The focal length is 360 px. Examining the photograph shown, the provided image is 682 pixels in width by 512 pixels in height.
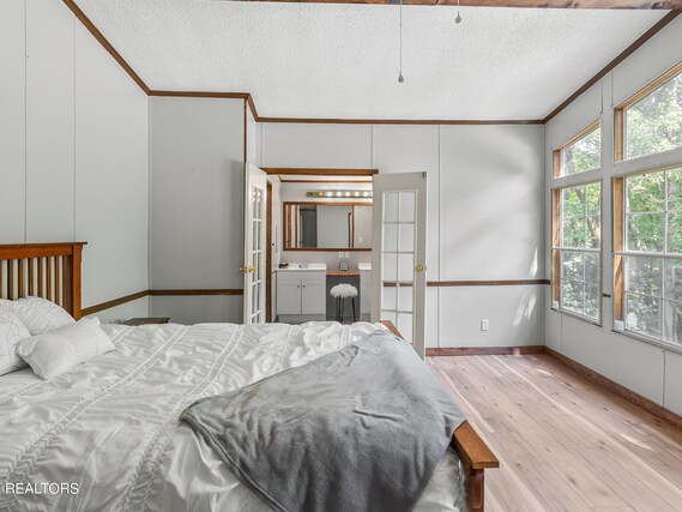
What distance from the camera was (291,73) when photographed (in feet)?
10.4

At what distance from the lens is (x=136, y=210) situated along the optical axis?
132 inches

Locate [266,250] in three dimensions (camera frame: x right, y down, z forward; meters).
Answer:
(-0.91, -0.07, 4.50)

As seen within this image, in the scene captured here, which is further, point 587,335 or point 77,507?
point 587,335

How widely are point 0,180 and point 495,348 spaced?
442 cm

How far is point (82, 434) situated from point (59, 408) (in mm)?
223

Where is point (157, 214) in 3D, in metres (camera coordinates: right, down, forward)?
(-1.79, -0.41, 3.61)

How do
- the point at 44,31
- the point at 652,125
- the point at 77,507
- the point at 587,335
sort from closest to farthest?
the point at 77,507 → the point at 44,31 → the point at 652,125 → the point at 587,335

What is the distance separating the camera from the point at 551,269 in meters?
3.98

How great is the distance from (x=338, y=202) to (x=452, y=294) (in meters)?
2.81

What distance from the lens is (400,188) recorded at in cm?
385

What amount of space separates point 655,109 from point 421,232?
2105mm

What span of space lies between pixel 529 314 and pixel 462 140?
7.12ft

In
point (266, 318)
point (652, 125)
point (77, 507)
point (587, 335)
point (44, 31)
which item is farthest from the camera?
point (266, 318)

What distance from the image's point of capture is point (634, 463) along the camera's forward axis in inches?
80.4

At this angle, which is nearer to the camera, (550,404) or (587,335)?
(550,404)

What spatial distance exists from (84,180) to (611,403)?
14.2 ft

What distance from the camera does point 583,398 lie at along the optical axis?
292cm

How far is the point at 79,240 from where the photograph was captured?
2.56m

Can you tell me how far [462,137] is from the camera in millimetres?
4112

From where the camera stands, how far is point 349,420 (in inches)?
44.2

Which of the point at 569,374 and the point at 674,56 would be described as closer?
the point at 674,56

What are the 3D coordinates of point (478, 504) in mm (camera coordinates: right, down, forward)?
(404, 724, 1039)
